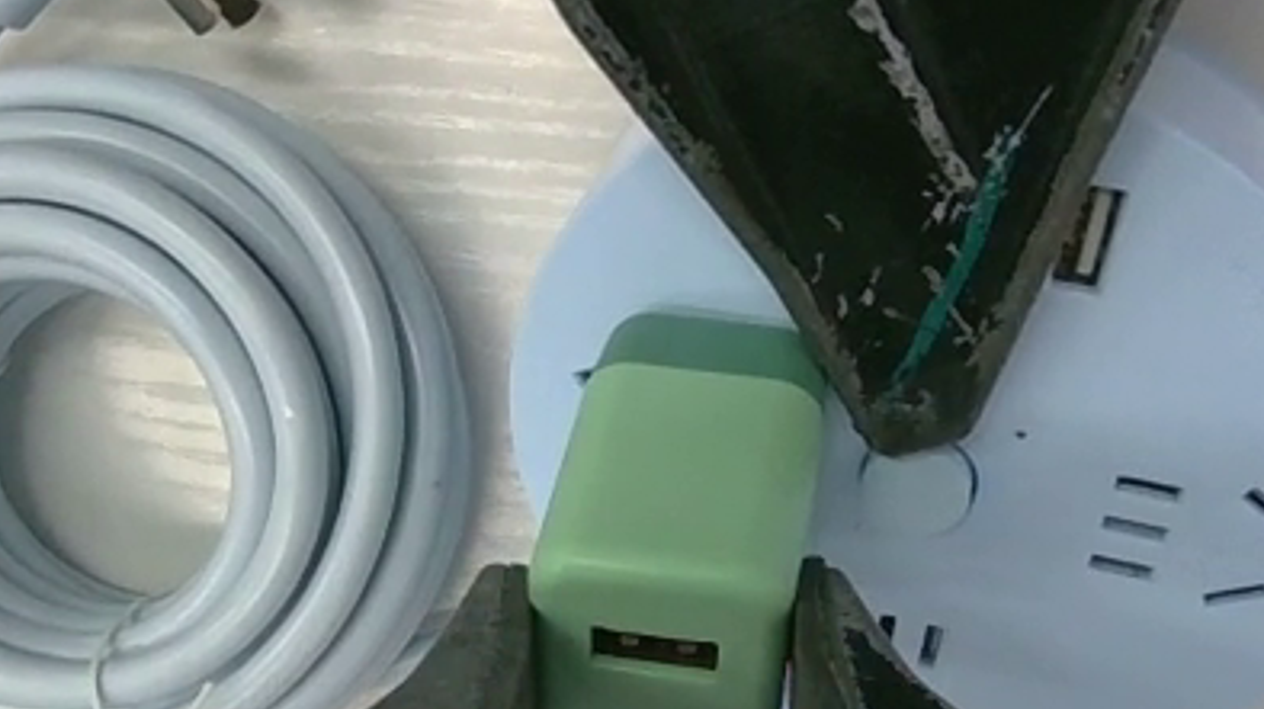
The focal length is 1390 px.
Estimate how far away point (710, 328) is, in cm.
16.1
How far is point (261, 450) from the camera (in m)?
0.20
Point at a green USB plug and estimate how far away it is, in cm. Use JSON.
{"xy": [665, 566], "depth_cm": 13.0}
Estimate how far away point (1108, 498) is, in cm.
16.4
